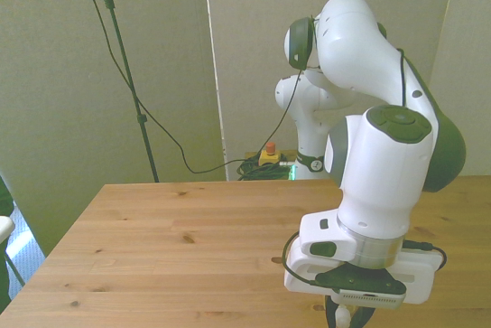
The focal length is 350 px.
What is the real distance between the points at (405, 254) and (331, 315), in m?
0.145
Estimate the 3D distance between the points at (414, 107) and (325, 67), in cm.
17.1
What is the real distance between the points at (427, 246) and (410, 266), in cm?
3.3
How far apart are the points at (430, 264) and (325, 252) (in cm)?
13.8
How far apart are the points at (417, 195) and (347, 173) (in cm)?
7.8
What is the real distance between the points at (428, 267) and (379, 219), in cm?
11.6
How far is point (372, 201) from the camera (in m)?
0.386
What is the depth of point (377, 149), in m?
0.361
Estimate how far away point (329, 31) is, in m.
0.582
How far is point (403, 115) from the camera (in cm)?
37.5
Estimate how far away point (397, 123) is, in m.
0.360
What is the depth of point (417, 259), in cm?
45.1
